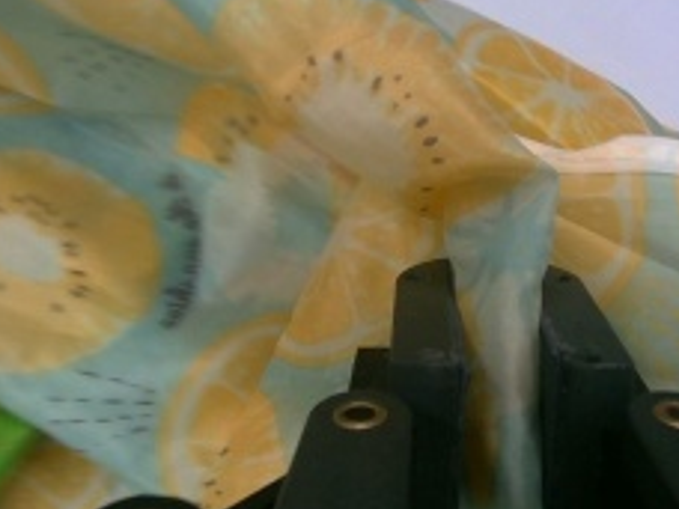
Input: Between the point at <266, 430> and the point at <99, 489>, how far is it (inches)? Roughly is fine. Digits only.
Output: 1
Input: Between the point at <168, 99> and the point at <34, 153>, how far is it (inches)? Roughly is fine. Digits only.
Output: 1
Input: Between the point at <87, 31> and the point at <617, 257>, how far is it (inches)? Roughly is fine. Digits only.
Output: 4
